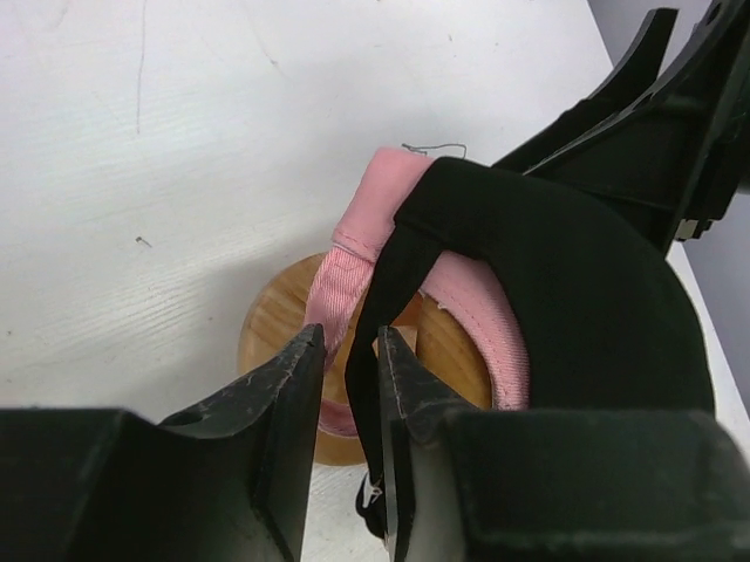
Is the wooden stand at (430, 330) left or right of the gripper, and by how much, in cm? 2.7 right
